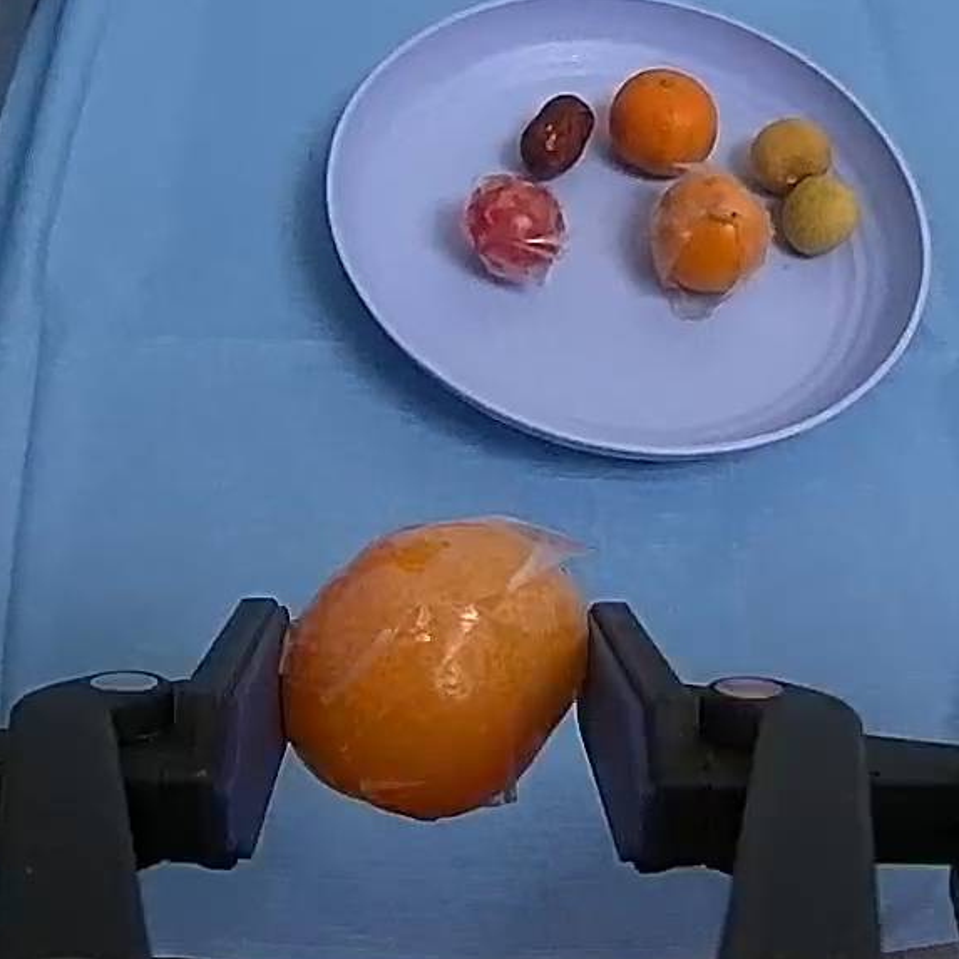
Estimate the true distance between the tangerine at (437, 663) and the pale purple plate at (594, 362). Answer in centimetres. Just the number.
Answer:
26.4
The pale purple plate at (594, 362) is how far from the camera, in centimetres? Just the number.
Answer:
38.7
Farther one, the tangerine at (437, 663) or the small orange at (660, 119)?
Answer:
small orange
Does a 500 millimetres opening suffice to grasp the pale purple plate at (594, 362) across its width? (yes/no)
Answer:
yes
